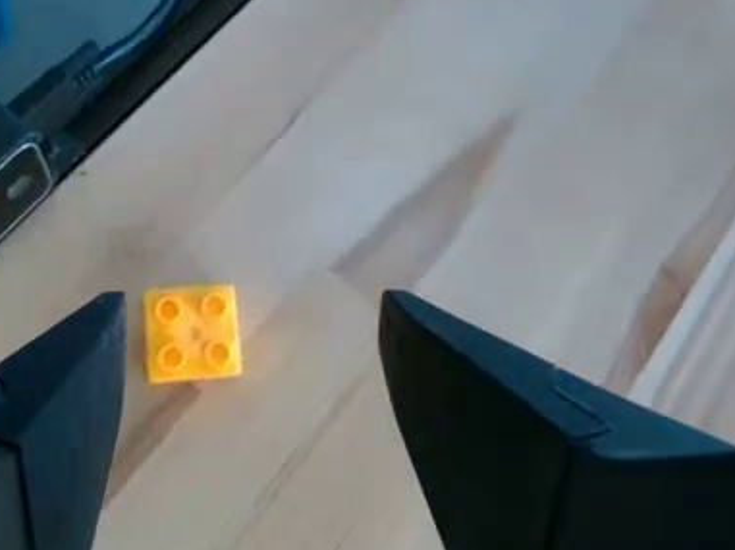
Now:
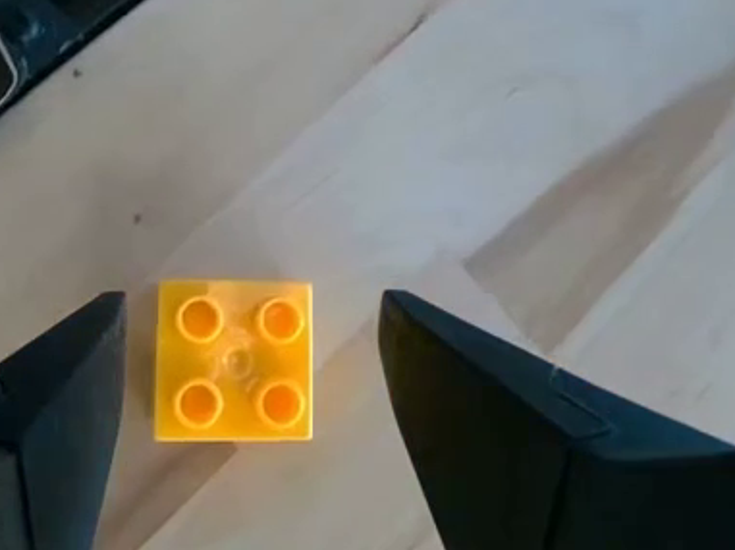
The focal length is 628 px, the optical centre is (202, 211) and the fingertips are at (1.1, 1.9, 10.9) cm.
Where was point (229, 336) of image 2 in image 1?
[186, 318]
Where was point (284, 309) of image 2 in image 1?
[217, 300]
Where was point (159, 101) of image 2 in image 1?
[135, 184]
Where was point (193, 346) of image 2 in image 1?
[167, 325]
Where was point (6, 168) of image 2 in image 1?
[47, 234]
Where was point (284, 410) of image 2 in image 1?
[221, 357]
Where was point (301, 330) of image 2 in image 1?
[228, 311]
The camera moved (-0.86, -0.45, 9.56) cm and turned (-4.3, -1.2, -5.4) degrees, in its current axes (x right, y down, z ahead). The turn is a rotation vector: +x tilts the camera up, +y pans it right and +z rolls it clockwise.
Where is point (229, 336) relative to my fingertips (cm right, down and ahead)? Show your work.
In image 1: (186, 318)
Lens distortion: small
Without the rotation = (186, 318) rotated by (4.3, 1.2, 5.4) degrees = (192, 269)
Disparity in y = 269 - 336 = -67 px
Pixels from centre = 269 - 211 = 58 px
Depth = (focal length * move down - pixels from centre * move ahead) / disparity = (628 * (-0.45) - 58 * 9.56) / (-67) = (-282.6 - 554.48) / (-67) = -837.08 / (-67) = 12.5 cm
Right of the camera = (x - centre x) * depth / focal length = (229 - 202) * 12.5 / 628 = 0.5 cm
Down from the camera = (y - centre y) * depth / focal length = (336 - 211) * 12.5 / 628 = 2.5 cm
Offset = (right, down, depth) - fingertips = (0.5, 2.5, 12.5) - (1.1, 1.9, 10.9) = (-0.6, 0.6, 1.6) cm
Is that point where the fingertips would close? maybe
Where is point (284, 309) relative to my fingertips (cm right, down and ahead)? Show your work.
In image 1: (217, 300)
Lens distortion: small
Without the rotation = (217, 300) rotated by (4.3, 1.2, 5.4) degrees = (224, 254)
Disparity in x = 224 - 284 = -60 px
Pixels from centre = 224 - 202 = 22 px
Depth = (focal length * move right - pixels from centre * move ahead) / disparity = (628 * (-0.86) - 22 * 9.56) / (-60) = (-540.08 - 210.32) / (-60) = -750.4 / (-60) = 12.5 cm
Right of the camera = (x - centre x) * depth / focal length = (284 - 202) * 12.5 / 628 = 1.6 cm
Down from the camera = (y - centre y) * depth / focal length = (309 - 211) * 12.5 / 628 = 2.0 cm
Offset = (right, down, depth) - fingertips = (1.6, 2.0, 12.5) - (1.1, 1.9, 10.9) = (0.5, 0.1, 1.6) cm
Is that point where the fingertips would close? maybe
